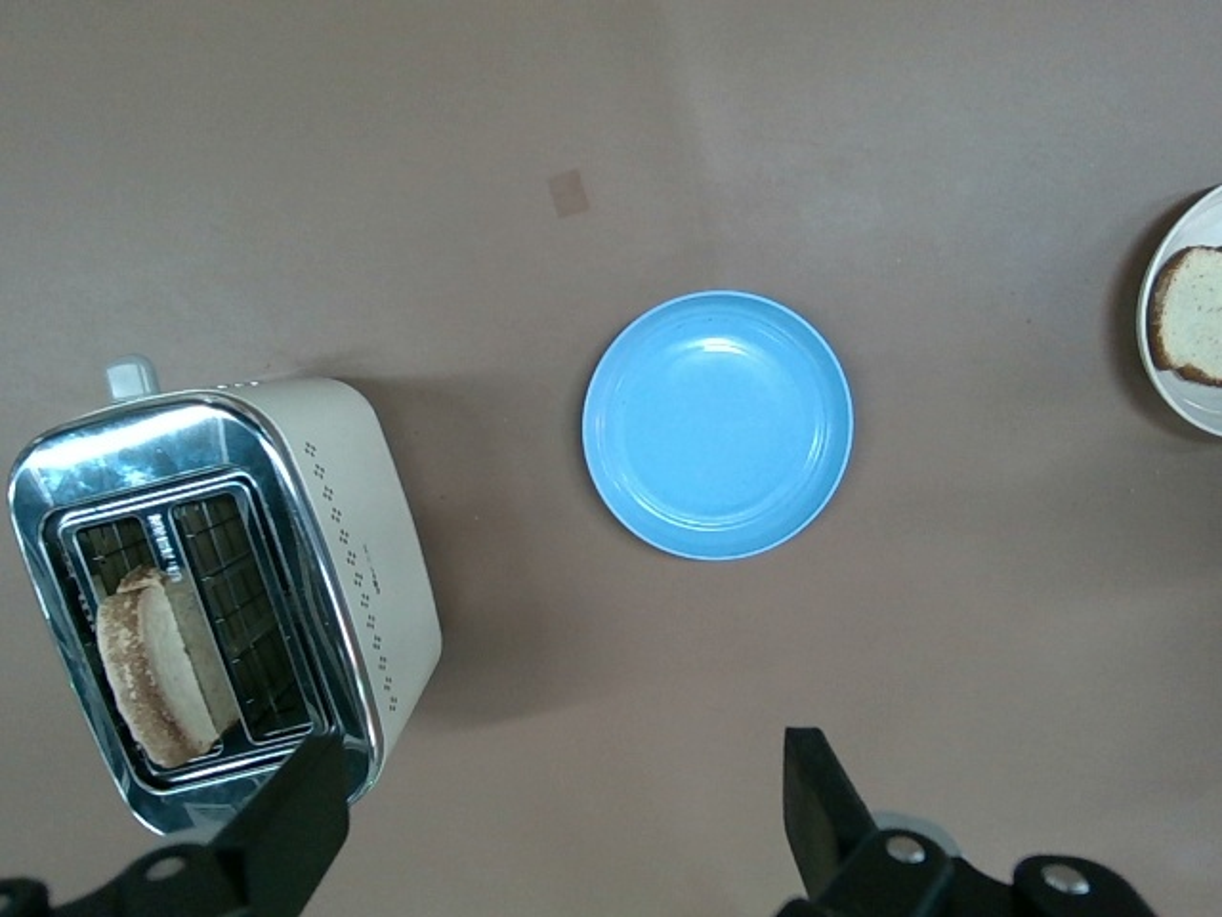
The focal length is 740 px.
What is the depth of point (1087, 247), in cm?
55.0
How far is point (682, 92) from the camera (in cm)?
52.7
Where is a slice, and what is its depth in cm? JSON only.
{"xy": [1186, 304], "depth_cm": 54.7}
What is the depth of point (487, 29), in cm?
51.8
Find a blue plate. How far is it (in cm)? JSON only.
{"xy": [718, 405], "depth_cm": 55.5}
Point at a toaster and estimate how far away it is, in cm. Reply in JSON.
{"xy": [249, 488], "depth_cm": 38.4}
